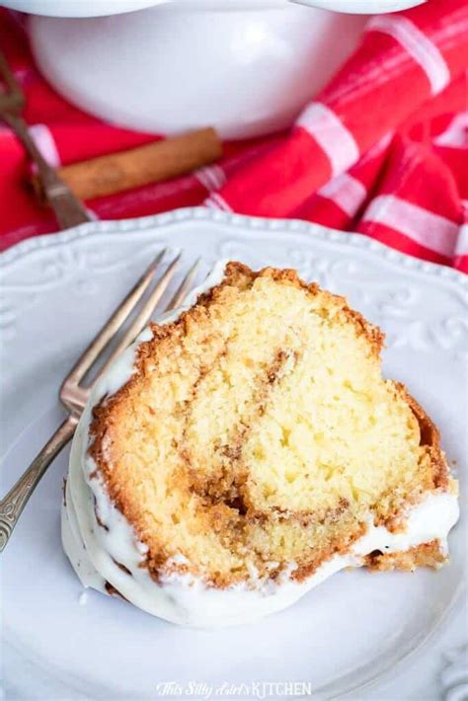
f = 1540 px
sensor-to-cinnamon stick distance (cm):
56.8
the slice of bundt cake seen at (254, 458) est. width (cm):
8.4
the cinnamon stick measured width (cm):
1.3
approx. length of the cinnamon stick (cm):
7.0
